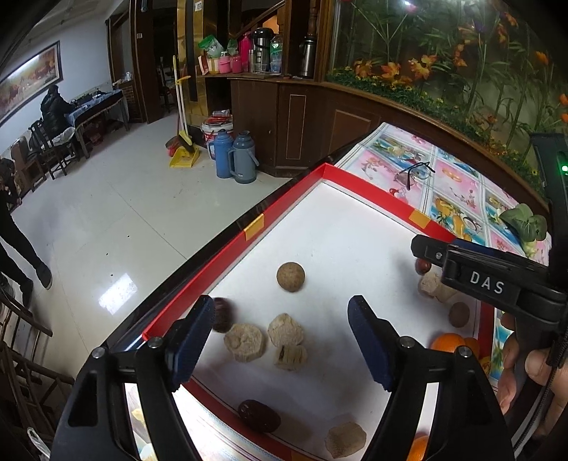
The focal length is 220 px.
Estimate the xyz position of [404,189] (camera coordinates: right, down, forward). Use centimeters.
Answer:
(19.6, -8.1, 30.3)

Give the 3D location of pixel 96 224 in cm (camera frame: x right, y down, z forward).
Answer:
(-140.9, -12.1, 122.6)

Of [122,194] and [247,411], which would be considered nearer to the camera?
[247,411]

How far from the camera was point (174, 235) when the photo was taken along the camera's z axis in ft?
3.91

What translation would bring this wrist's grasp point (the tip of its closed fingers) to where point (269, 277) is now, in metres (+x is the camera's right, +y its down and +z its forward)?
(-0.009, -0.004, 0.049)

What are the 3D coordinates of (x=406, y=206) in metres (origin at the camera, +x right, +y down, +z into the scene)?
(0.144, -0.038, 0.221)

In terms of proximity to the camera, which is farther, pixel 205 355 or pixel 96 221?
pixel 96 221

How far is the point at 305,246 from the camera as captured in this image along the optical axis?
0.662ft

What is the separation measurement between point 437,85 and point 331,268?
49.75 inches

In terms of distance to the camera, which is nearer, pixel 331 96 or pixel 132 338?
pixel 132 338

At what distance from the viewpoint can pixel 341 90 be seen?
1.00m

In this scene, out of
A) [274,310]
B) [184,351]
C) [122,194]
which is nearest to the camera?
[184,351]

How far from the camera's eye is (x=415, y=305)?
6.67 inches

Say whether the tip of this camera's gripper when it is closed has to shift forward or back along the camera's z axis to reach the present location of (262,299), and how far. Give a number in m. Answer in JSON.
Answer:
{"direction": "forward", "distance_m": 0.036}

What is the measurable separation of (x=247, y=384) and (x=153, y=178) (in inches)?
74.52

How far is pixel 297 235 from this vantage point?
21.0cm

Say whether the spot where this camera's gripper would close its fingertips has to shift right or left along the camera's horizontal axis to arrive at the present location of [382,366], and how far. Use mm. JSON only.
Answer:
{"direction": "right", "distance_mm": 38}

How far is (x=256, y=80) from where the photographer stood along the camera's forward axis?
1.08 metres

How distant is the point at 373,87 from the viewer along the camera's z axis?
0.92 m

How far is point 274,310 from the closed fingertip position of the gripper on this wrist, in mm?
37

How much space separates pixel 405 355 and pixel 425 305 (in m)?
0.14

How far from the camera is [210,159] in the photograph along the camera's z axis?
1.73 meters

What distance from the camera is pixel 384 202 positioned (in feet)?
0.77

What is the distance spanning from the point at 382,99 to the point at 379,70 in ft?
0.62

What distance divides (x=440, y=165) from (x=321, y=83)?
1.02 m

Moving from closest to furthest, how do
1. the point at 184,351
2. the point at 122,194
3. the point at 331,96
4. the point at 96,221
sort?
the point at 184,351 < the point at 331,96 < the point at 96,221 < the point at 122,194

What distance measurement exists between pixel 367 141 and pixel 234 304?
38.7 cm
